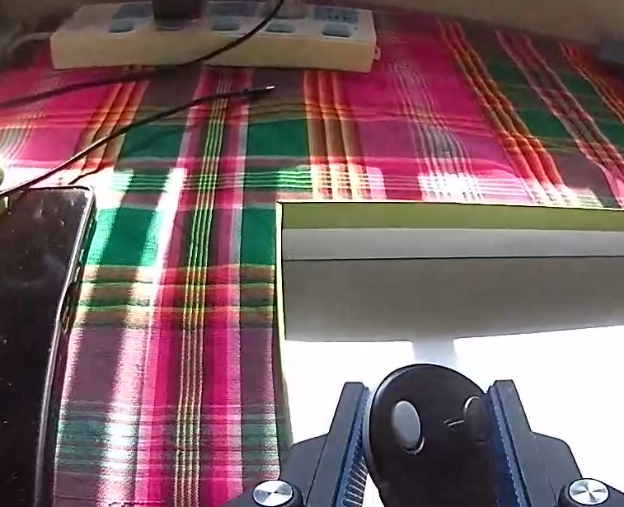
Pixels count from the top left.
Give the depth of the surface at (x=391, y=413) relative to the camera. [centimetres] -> The depth is 10.8 centimetres.
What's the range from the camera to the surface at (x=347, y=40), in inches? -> Around 13.6 inches.
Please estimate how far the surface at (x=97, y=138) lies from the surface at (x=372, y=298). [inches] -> Around 7.7 inches.
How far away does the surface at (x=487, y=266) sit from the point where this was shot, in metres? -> Approximately 0.234 metres.
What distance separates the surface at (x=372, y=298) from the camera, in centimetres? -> I'd say 21.7 centimetres.
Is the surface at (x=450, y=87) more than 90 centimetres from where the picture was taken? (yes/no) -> No
